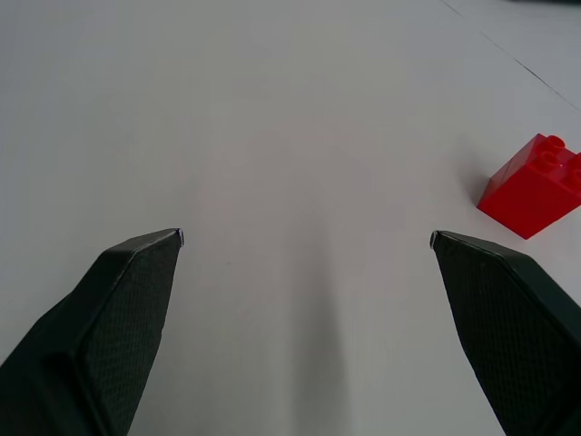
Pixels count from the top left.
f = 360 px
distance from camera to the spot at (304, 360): 13.3 centimetres.
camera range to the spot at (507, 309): 6.7 centimetres.
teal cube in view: No.
